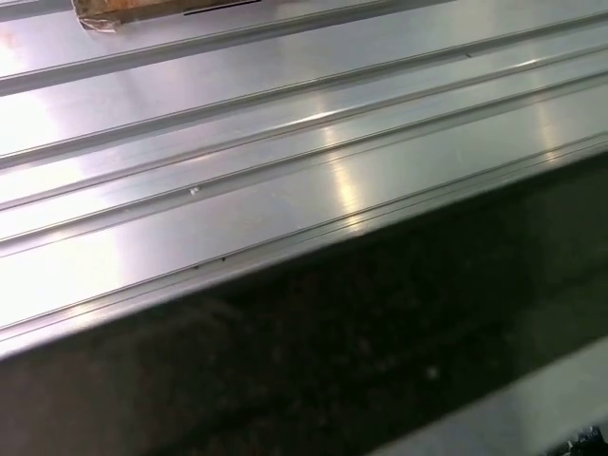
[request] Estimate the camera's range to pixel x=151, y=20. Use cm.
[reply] 19.5 centimeters
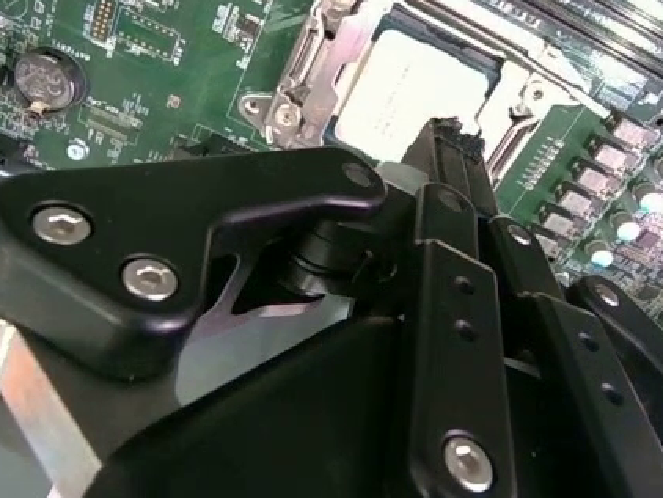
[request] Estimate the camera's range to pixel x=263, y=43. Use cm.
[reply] 20.2 centimeters
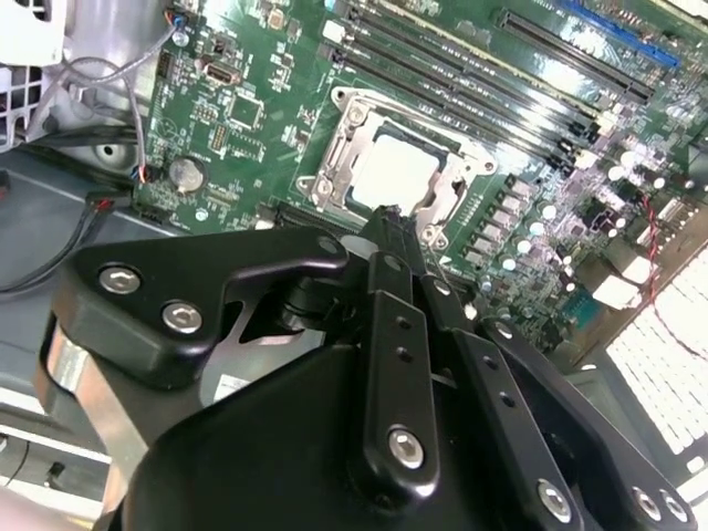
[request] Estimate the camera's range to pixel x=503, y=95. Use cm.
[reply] 23.1 centimeters
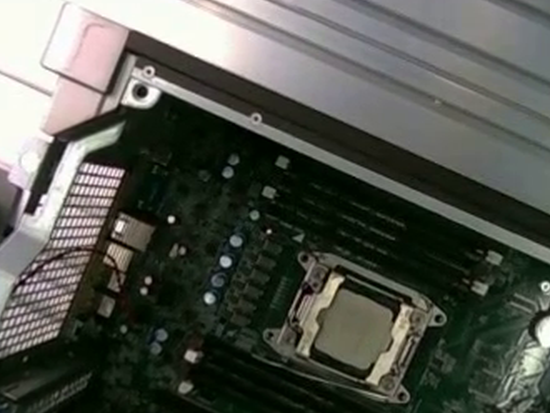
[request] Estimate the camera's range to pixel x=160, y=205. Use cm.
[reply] 42.8 centimeters
